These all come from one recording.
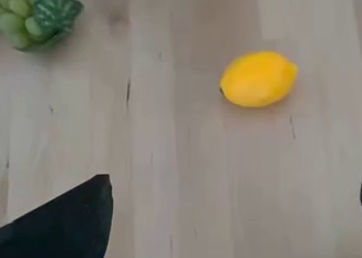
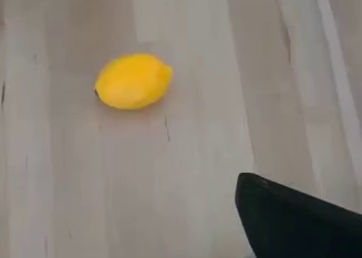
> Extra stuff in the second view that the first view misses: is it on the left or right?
Right
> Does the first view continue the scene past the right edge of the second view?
No
